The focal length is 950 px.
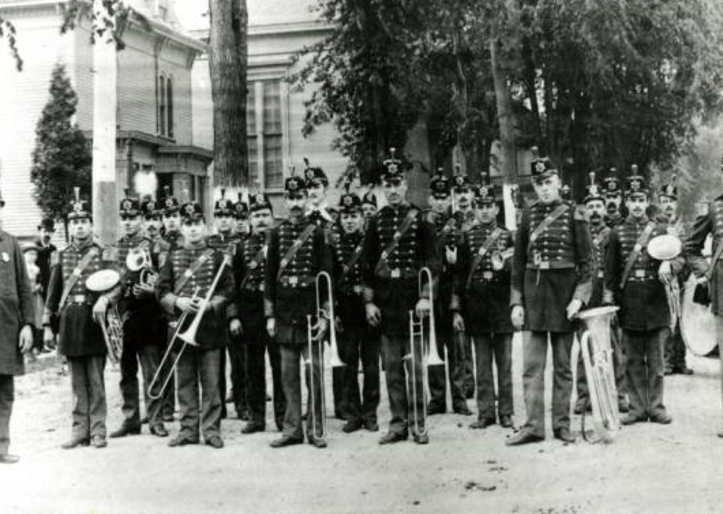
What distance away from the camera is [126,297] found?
26.7 feet

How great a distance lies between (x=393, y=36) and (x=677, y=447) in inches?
253

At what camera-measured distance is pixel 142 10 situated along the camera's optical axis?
22486 millimetres

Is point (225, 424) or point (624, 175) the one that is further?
point (624, 175)

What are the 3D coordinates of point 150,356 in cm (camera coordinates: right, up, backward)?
(-178, -84, -813)

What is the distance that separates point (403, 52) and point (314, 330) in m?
5.45

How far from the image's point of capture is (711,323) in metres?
10.1

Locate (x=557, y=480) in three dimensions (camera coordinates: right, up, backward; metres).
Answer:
(1.24, -1.42, -6.02)

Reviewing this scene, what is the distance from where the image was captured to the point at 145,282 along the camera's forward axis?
26.6 ft

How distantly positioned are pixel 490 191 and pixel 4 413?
4.29 metres

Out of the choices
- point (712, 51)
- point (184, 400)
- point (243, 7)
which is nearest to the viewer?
point (184, 400)

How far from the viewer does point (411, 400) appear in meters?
7.63

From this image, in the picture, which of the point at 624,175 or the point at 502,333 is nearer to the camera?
the point at 502,333

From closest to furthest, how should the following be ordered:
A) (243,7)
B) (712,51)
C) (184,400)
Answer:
(184,400), (243,7), (712,51)

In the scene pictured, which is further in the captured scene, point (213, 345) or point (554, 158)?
point (554, 158)

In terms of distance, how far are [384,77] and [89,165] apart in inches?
407

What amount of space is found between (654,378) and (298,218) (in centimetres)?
312

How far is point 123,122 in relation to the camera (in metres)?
21.8

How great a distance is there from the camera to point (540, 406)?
22.7ft

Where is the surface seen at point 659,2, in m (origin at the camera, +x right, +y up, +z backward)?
(5.26, 4.50, -16.64)

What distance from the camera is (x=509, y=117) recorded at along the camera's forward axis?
679 inches

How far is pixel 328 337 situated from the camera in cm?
803

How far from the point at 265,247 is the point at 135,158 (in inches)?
569
